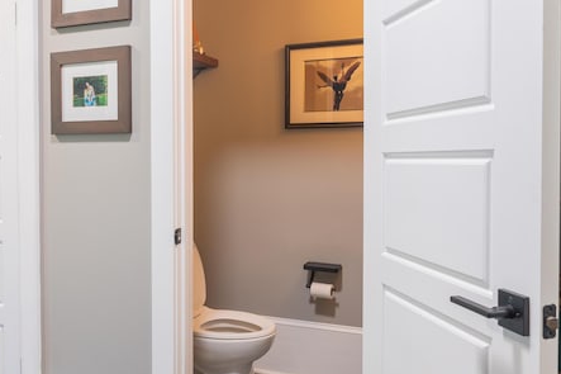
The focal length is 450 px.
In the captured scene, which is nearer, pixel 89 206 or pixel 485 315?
pixel 485 315

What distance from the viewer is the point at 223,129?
9.16ft

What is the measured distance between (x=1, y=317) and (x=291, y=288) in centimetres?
150

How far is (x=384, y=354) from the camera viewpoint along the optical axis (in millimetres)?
1365

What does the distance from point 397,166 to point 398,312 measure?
1.34 feet

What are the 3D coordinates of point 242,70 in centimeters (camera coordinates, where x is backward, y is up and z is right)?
(-273, 72, -24)

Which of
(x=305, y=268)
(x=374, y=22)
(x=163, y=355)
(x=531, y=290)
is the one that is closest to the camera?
(x=531, y=290)

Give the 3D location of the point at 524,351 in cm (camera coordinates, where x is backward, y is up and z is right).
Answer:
(-88, -31, 46)

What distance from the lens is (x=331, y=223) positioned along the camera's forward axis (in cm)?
259

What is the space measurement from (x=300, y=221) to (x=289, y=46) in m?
1.03

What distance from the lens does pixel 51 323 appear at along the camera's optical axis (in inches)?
73.9

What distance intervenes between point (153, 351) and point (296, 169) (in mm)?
1316

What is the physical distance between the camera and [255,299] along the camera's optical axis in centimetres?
279

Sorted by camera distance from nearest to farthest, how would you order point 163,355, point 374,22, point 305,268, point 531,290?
point 531,290, point 374,22, point 163,355, point 305,268

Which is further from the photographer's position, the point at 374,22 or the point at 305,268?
the point at 305,268

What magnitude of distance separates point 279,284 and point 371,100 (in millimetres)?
1627

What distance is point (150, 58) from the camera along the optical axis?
1.65 metres

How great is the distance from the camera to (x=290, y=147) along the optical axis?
265cm

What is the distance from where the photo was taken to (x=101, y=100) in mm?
1727

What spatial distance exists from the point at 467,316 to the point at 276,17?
211 cm

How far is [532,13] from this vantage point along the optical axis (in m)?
0.84

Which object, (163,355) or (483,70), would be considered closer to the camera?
(483,70)

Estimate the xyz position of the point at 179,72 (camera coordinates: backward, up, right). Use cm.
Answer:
(-165, 43, -38)
